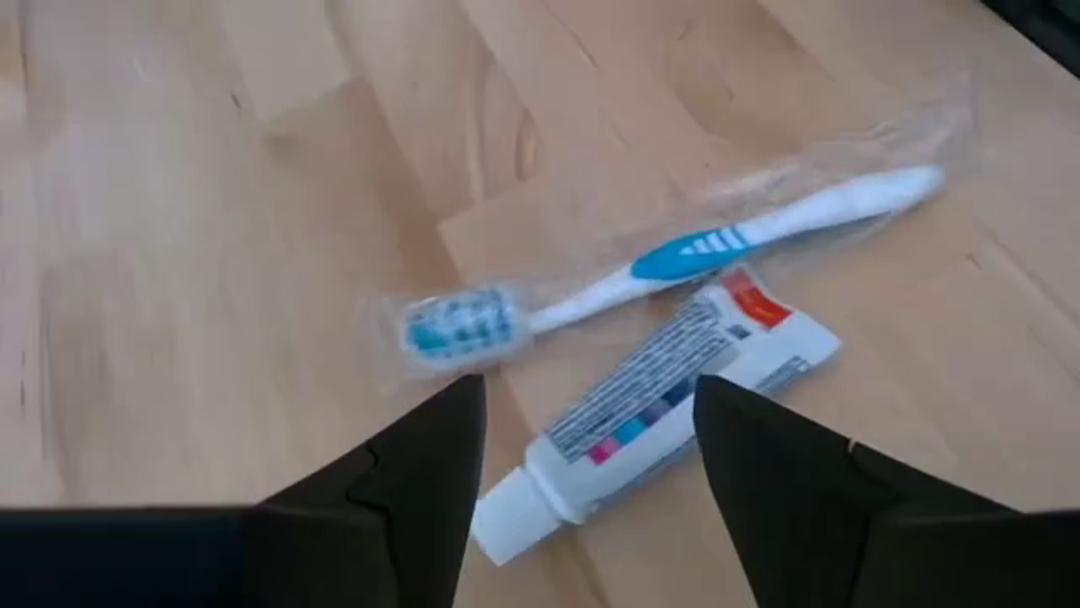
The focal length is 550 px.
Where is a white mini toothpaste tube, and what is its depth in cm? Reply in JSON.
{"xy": [662, 411], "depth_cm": 13.4}
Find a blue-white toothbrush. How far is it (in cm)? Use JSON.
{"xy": [675, 262], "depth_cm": 15.4}
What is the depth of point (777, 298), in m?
0.154
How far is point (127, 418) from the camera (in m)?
0.173
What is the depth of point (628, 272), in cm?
15.7
